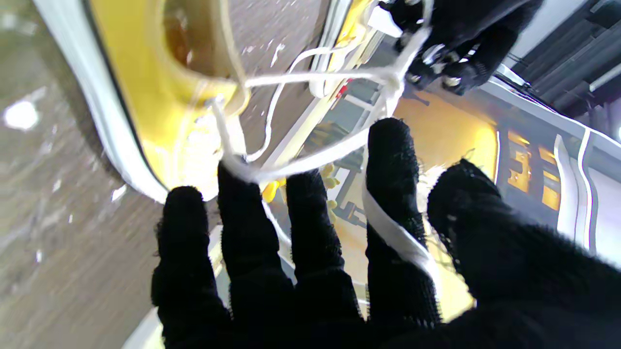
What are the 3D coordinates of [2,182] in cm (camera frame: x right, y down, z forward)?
(-15.4, 0.2, 13.0)

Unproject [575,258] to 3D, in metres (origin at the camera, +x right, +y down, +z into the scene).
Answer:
(0.053, 0.016, 0.052)

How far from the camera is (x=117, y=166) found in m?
0.193

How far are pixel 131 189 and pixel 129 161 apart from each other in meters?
0.068

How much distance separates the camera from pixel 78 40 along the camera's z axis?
4.79 inches

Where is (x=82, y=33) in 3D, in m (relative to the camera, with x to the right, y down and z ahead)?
(-0.104, -0.067, 0.120)

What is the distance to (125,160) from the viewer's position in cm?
17.8

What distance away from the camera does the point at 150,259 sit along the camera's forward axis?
352 millimetres

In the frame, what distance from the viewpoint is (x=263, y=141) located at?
0.514 m

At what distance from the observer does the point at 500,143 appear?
562 millimetres

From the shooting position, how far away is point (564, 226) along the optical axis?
0.499m

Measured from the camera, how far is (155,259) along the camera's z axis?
0.366 metres

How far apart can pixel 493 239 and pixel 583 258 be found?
0.60 inches

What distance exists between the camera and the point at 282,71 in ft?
1.332

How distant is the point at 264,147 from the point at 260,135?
0.153 feet

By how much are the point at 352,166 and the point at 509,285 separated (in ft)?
1.758
